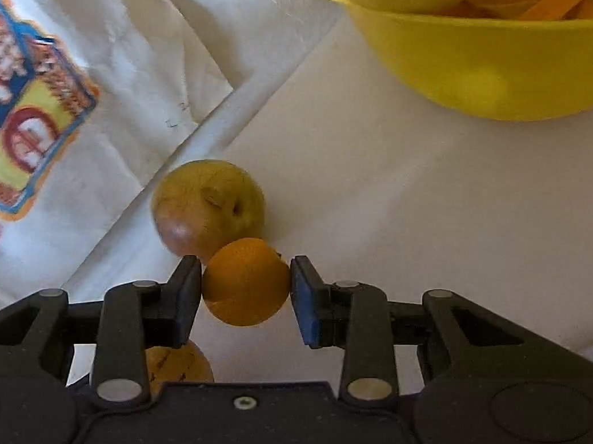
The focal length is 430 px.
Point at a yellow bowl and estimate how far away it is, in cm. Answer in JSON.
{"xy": [492, 68], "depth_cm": 12.5}
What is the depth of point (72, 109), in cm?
18.8
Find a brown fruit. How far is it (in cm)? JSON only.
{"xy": [207, 205], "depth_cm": 18.3}
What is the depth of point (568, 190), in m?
0.146
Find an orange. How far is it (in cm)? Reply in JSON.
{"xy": [245, 279], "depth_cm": 12.7}
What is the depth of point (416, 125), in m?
0.202
